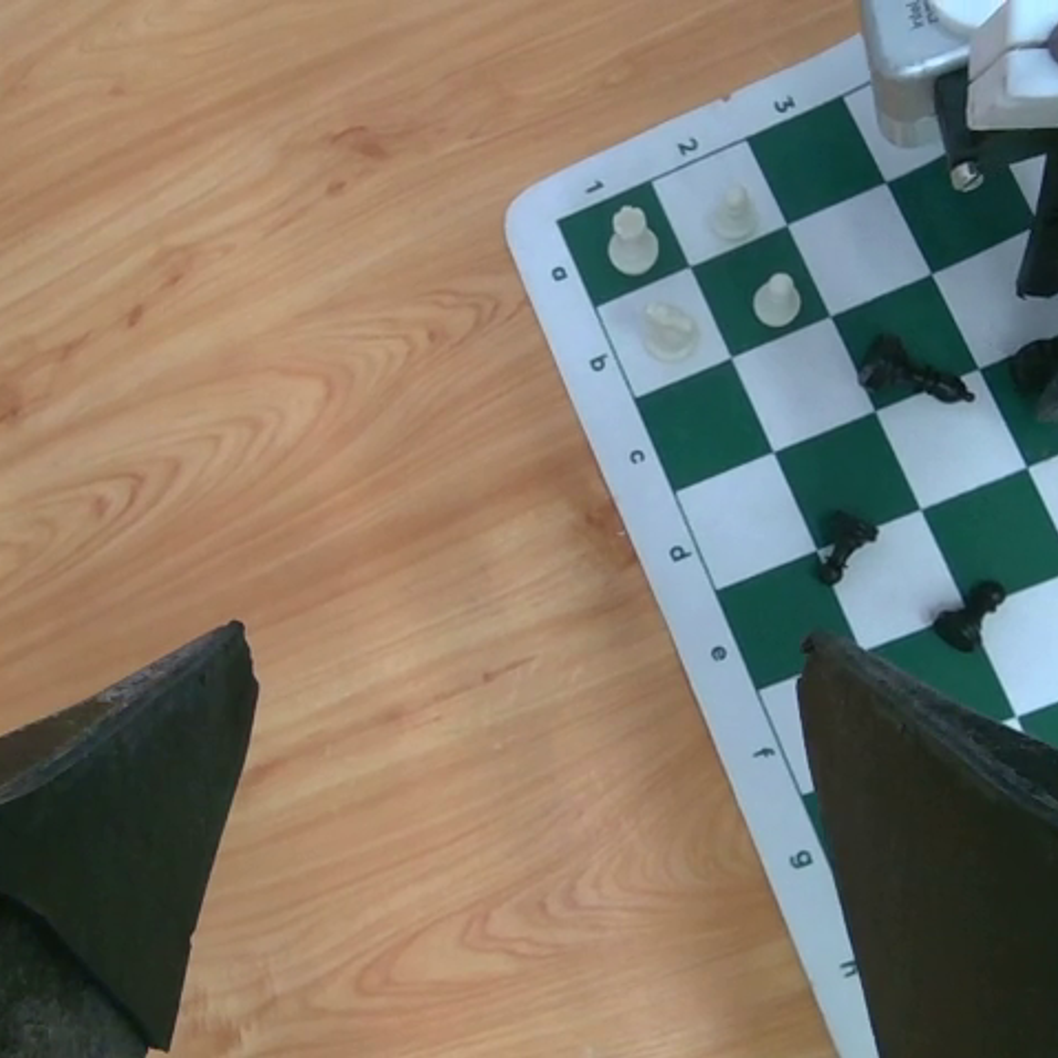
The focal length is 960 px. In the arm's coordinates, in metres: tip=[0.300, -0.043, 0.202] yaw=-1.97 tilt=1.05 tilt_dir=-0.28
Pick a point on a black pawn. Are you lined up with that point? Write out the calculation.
Black pawn: at (955, 628)
Where the gripper would land if lowered straight down: (635, 669)
Offset right in the picture ≈ 0.103 m
Offset up in the picture ≈ 0.014 m
Picture right, in the arm's axes = (cos(yaw), sin(yaw)) = (cos(-1.97), sin(-1.97)) = (-0.389, -0.921)
Picture up, in the arm's axes = (-sin(yaw), cos(yaw)) = (0.921, -0.389)
Move = offset right × picture right + offset up × picture up = 0.103 × (-0.389, -0.921) + 0.014 × (0.921, -0.389) = (-0.027, -0.100) m
Target = tip + move = (0.300, -0.043) + (-0.027, -0.100) = (0.273, -0.143) m
Length of the move = √((-0.027)² + (-0.100)²) = 0.104 m
Lined up (within 0.02 m)? 0.104 ≥ 0.02, so no
